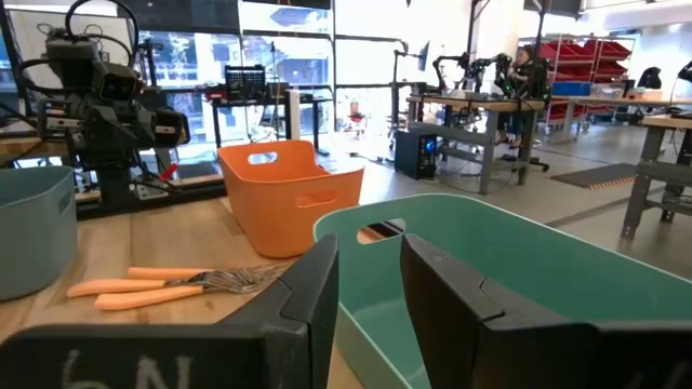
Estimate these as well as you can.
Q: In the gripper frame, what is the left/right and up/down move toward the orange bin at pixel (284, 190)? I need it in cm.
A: Left: 8.5 cm, then down: 9.7 cm.
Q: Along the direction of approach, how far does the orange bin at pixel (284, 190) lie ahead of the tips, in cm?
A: 31.7 cm.
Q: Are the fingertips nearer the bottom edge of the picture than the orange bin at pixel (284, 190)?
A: Yes.
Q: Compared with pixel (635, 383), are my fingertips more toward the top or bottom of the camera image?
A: Top.
